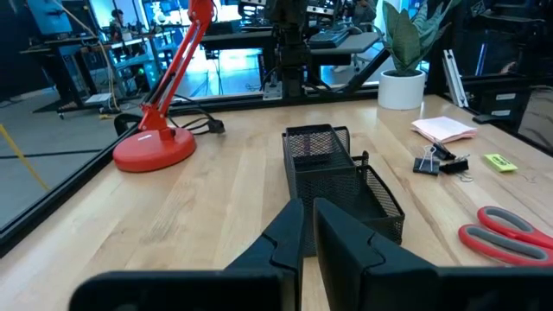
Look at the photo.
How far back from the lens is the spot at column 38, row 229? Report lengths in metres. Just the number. 0.365
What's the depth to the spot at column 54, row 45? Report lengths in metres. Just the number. 3.384
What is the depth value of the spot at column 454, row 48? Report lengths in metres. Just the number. 0.653
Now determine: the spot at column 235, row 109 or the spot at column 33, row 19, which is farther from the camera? spot at column 33, row 19
